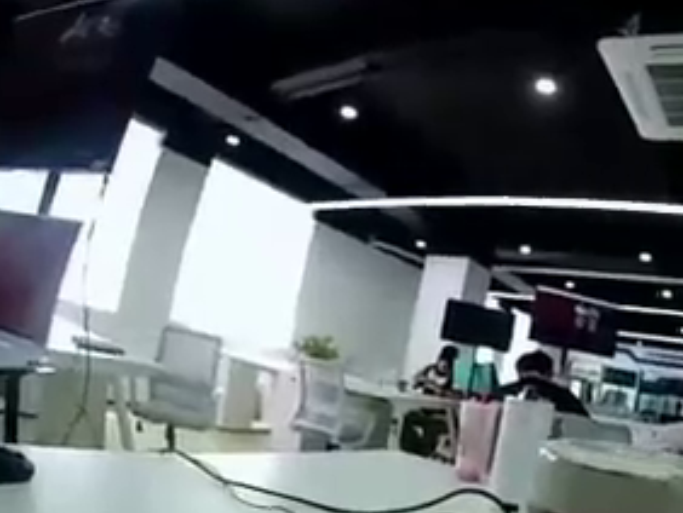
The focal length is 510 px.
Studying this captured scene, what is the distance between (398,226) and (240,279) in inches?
87.89

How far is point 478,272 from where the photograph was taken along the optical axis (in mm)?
6403

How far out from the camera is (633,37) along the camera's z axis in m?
1.92

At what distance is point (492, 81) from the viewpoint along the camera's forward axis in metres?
3.24

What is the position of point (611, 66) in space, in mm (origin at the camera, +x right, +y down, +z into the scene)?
(1224, -991, 2146)

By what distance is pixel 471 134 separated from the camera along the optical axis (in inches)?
157.58

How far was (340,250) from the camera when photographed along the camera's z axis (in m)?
6.53

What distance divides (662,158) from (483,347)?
6.995 ft

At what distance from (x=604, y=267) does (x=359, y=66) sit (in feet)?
12.06

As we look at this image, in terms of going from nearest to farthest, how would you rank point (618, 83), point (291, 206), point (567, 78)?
point (618, 83), point (567, 78), point (291, 206)

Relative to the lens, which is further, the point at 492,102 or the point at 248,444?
the point at 248,444

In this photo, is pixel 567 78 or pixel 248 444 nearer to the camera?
pixel 567 78

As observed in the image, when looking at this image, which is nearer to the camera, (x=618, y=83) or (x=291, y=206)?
(x=618, y=83)

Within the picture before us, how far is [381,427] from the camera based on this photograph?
3.87 m

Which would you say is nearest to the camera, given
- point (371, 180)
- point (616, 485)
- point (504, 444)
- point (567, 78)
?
point (616, 485)

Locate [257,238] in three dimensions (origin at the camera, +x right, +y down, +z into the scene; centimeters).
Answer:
(-97.9, -22.6, 590.1)

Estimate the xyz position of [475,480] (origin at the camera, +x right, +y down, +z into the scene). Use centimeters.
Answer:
(27.6, 48.9, 101.4)

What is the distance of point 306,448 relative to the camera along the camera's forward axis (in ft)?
12.35

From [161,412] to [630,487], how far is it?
10.623 ft

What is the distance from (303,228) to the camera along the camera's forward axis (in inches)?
253.58

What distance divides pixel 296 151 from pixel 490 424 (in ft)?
14.08

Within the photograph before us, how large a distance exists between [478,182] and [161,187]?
3168mm

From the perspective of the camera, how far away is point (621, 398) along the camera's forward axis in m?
4.52
